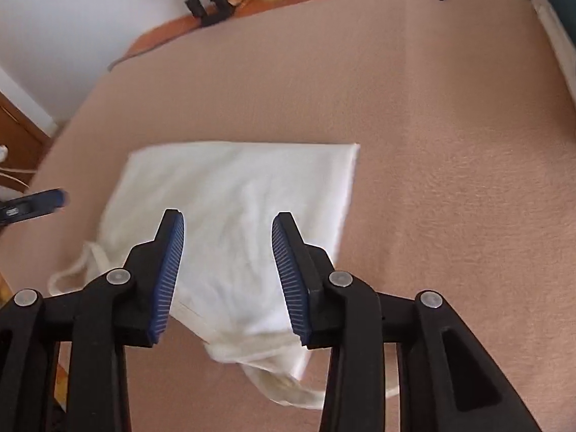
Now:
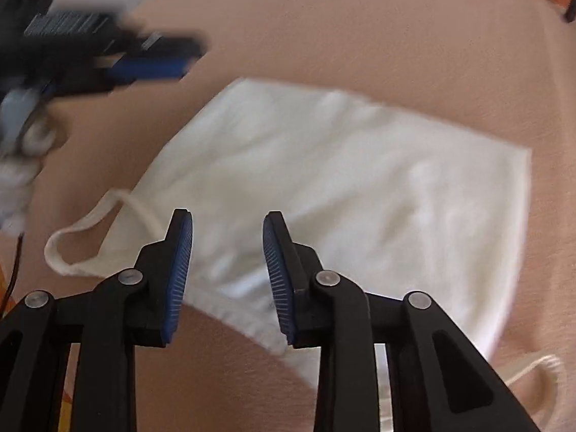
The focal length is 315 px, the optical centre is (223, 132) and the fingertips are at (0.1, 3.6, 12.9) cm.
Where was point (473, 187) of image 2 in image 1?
[292, 188]
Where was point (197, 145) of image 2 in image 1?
[125, 201]
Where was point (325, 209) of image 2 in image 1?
[193, 236]
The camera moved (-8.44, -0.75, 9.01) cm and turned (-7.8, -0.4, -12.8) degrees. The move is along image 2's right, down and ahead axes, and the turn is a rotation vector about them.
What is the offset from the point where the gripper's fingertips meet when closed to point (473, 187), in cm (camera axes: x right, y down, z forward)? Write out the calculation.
In image 1: (292, 188)
Lens distortion: too large to triangulate
Estimated depth ~ 12.0 cm
Right of the camera ~ 12.7 cm
Down from the camera ~ 2.8 cm
From the fingertips = (right, down, depth) - fingertips = (12.7, 2.8, 12.0) - (0.1, 3.6, 12.9) = (12.6, -0.8, -0.9) cm
Would closing now pinch that exact spot? no
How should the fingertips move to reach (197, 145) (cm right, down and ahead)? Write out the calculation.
In image 1: (125, 201)
Lens distortion: too large to triangulate
Estimated depth ~ 19.6 cm
Right of the camera = (x - centre x) * depth / focal length = (197 - 223) * 19.6 / 315 = -1.6 cm
Down from the camera = (y - centre y) * depth / focal length = (145 - 132) * 19.6 / 315 = 0.8 cm
From the fingertips = (right, down, depth) - fingertips = (-1.6, 0.8, 19.6) - (0.1, 3.6, 12.9) = (-1.7, -2.8, 6.7) cm
Would closing now pinch that exact spot? no
